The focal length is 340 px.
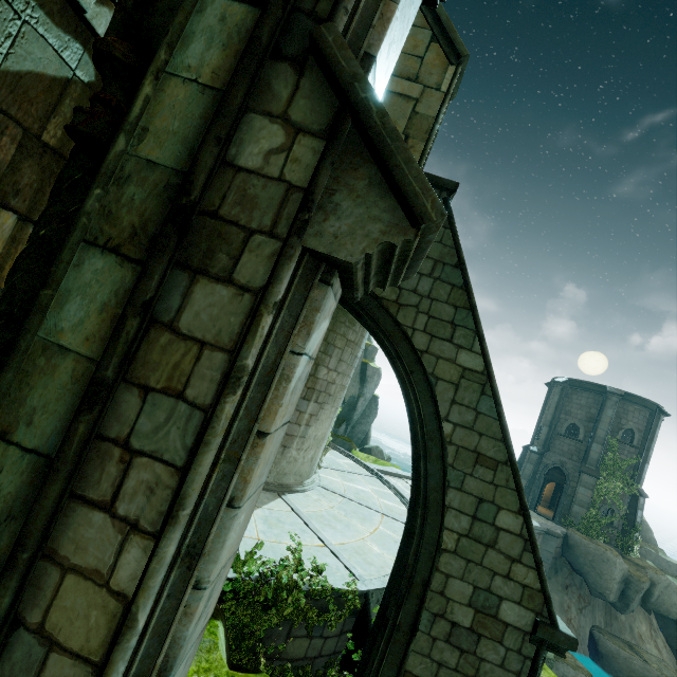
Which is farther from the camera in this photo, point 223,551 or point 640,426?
point 640,426

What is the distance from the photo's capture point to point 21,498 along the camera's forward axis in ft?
4.95

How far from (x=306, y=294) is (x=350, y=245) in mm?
342

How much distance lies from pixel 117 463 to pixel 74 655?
0.82 m

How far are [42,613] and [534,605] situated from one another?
5989mm

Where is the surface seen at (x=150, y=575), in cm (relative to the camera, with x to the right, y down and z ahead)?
(-81, 102, 146)

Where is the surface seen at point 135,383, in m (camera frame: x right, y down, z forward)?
(-0.96, 0.21, 1.60)

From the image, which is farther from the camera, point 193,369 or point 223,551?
point 223,551

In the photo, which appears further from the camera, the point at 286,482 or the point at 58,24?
the point at 286,482

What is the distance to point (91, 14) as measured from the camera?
12.8ft

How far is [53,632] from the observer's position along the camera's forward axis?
4.90 ft

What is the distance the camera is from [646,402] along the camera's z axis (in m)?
22.4

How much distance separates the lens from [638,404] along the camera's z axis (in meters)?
22.5

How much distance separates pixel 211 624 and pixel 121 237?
5532 mm

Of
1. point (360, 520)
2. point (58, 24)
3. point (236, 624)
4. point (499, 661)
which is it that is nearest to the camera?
point (58, 24)

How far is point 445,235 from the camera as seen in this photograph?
5648 mm

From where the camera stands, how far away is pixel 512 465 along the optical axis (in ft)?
16.8

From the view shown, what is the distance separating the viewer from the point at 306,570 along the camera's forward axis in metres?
6.96

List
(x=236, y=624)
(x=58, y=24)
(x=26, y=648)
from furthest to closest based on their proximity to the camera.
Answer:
(x=236, y=624)
(x=58, y=24)
(x=26, y=648)

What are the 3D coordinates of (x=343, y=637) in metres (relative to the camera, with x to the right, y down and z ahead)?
(0.09, 5.89, 6.68)

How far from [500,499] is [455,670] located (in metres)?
2.47

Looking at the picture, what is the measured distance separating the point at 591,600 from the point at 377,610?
2149 centimetres

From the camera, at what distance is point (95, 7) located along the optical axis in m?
3.93
